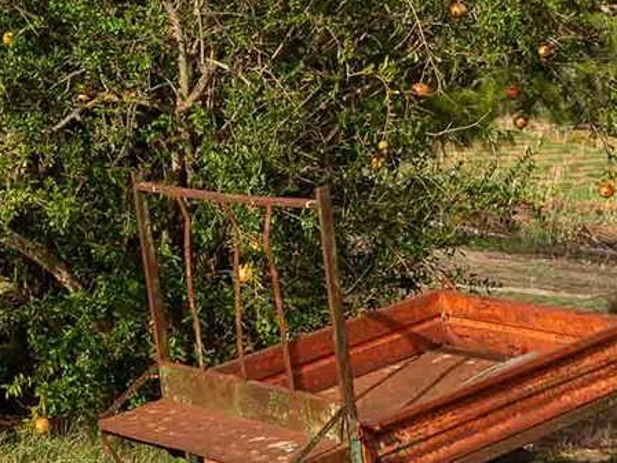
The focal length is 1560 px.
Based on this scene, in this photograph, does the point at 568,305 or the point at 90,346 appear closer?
the point at 90,346

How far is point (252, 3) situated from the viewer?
6.69 metres

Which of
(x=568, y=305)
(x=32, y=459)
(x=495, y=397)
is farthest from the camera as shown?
(x=568, y=305)

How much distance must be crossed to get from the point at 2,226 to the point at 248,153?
1.01m

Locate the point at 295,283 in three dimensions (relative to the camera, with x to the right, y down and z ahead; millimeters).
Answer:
(-60, 232, 7028)

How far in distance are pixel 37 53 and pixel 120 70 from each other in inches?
16.5

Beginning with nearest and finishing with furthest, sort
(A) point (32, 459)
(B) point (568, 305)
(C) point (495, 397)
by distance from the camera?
(C) point (495, 397), (A) point (32, 459), (B) point (568, 305)

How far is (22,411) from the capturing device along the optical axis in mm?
8065

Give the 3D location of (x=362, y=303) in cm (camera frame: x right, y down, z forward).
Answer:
(25, 34, 738)

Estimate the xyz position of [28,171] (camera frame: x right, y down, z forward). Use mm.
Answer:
(-1166, -251, 6442)

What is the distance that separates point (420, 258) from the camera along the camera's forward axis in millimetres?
7273

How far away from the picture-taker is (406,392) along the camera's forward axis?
674cm

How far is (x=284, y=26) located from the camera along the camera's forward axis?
662 centimetres

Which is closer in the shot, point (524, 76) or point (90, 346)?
point (90, 346)

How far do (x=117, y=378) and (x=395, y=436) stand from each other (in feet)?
7.08

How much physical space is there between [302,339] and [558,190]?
2.22 meters

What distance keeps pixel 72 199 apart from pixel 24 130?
0.37 metres

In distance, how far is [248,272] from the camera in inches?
233

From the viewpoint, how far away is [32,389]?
25.5 ft

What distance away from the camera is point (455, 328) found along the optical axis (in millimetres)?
7293

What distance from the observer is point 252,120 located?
617 centimetres

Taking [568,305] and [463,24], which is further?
[568,305]

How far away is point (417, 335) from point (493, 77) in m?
1.70
